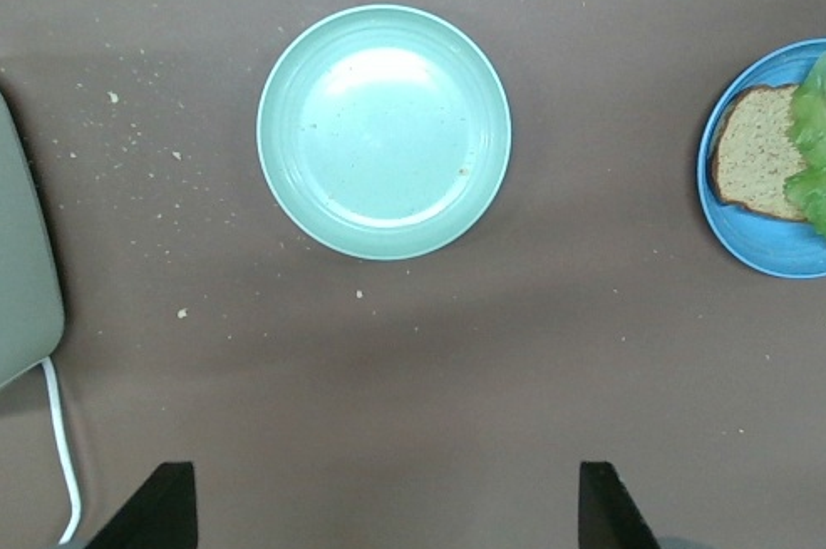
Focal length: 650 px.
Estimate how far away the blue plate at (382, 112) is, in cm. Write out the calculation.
True span ~ 19.9 cm
Opposite edges: (294, 42), (474, 222)
Span in pixels = sqrt((474 - 294)**2 + (222 - 42)**2) = 255 px
Depth = focal length * true span / span in pixels = 650 * 19.9 / 255 = 50.7 cm
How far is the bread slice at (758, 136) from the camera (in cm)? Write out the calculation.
True span ~ 10.4 cm
Opposite edges: (758, 86), (758, 213)
Span in pixels = 213 - 86 = 127 px
Depth = focal length * true span / span in pixels = 650 * 10.4 / 127 = 53.2 cm
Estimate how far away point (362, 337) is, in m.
0.562
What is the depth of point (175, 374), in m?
0.559
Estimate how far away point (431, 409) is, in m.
0.579
